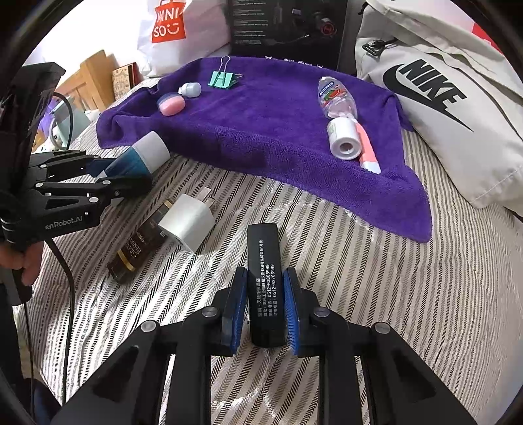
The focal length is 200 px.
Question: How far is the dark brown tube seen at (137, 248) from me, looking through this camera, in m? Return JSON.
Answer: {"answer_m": 0.123}

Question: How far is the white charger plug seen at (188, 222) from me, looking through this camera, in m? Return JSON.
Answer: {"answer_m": 0.115}

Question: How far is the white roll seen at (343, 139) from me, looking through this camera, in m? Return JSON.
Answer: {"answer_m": 0.147}

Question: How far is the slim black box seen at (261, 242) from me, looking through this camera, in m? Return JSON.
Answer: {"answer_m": 0.124}

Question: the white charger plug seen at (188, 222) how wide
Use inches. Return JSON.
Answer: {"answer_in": 1.2}

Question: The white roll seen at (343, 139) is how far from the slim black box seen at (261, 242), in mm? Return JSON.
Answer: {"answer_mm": 107}

